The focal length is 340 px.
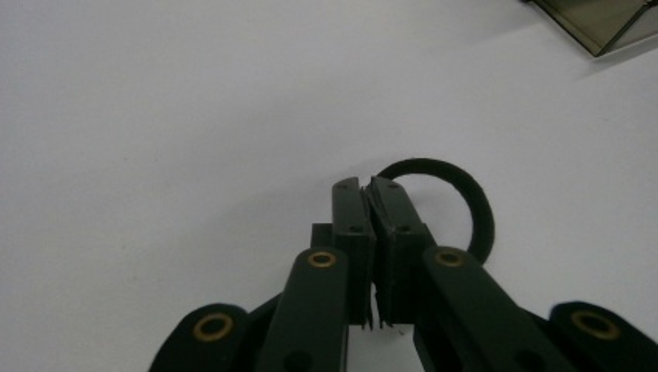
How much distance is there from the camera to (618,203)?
0.472 feet

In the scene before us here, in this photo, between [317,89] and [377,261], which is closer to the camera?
[377,261]

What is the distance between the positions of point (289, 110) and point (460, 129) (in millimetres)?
82

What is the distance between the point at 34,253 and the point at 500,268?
0.585 ft

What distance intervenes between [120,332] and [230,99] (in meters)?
0.107

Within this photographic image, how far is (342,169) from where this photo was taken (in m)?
0.147

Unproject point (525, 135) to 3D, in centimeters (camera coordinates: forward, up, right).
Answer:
(15.9, 2.4, 9.3)

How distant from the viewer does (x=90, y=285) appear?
0.401 feet

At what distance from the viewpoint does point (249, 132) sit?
0.509ft

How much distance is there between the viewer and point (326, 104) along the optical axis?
6.45 inches

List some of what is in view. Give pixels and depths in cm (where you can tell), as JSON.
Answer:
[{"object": "thin black ring", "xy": [472, 210]}, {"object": "box", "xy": [598, 24], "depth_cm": 17.6}]

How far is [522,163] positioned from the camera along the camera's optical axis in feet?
0.497

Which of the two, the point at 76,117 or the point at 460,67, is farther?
the point at 460,67

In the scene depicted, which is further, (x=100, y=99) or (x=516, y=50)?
(x=516, y=50)

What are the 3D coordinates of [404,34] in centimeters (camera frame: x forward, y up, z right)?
(18.8, 8.5, 4.2)

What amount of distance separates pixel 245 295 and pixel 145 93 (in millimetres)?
113

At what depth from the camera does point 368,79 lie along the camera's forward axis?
172mm

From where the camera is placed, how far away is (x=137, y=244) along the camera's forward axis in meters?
0.130
